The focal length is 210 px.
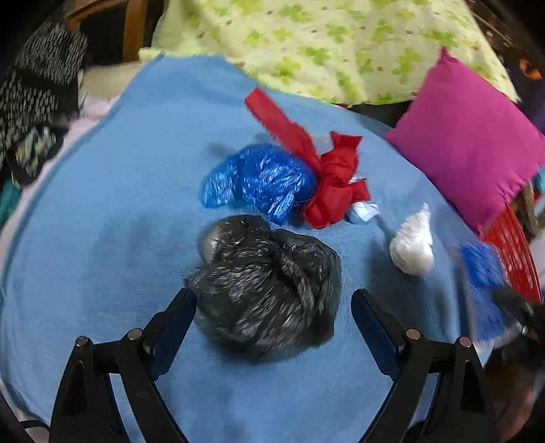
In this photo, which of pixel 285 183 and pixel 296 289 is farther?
pixel 285 183

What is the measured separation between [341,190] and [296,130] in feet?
0.240

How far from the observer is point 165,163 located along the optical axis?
230mm

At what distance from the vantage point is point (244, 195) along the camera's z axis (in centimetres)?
18.9

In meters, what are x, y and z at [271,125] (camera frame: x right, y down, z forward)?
(0.000, -0.098, 0.172)

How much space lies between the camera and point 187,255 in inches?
6.59

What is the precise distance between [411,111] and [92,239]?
2.187 ft

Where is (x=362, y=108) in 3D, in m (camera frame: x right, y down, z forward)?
(0.376, -0.521, 0.698)

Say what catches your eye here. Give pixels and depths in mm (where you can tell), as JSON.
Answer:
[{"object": "red basket", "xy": [514, 252]}, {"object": "small pale blue scrap", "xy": [364, 212], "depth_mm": 214}, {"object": "blue plastic bag", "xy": [259, 181], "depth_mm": 183}, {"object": "green-patterned sheet", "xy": [341, 44]}, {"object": "white wad", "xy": [414, 247], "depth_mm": 188}, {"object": "magenta cushion", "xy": [467, 140]}]

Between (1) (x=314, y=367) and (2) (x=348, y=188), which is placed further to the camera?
(2) (x=348, y=188)

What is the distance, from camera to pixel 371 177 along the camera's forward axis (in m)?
0.303

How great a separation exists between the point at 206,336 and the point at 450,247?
0.394 m

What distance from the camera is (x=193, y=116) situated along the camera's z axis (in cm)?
31.7

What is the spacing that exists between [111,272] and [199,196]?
0.117 metres

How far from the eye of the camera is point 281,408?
10.9cm

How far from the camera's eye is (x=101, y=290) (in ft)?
0.420

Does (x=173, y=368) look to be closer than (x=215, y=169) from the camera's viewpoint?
Yes

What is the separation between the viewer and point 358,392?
122 millimetres
